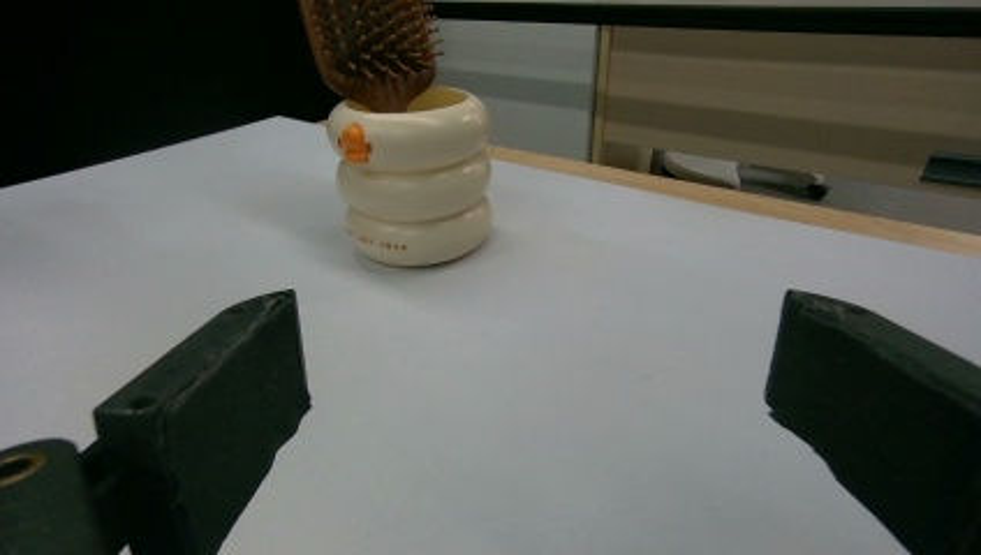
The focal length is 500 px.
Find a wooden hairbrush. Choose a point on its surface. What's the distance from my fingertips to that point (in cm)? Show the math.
Where the fingertips would meet: pixel (529, 306), depth: about 11.2 cm
Wooden hairbrush: pixel (373, 42), depth: about 30.5 cm
Ahead = object depth - fingertip depth = 30.5 - 11.2 = 19.3 cm
Right of the fingertips: about -7.9 cm
Down from the fingertips: about -14.9 cm
Straight-line distance = sqrt(ahead^2 + right^2 + down^2) = sqrt(19.3^2 + (-7.9)^2 + (-14.9)^2) = 25.6 cm
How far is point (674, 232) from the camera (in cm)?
36.9
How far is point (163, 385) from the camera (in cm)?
6.1
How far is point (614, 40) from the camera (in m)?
1.392
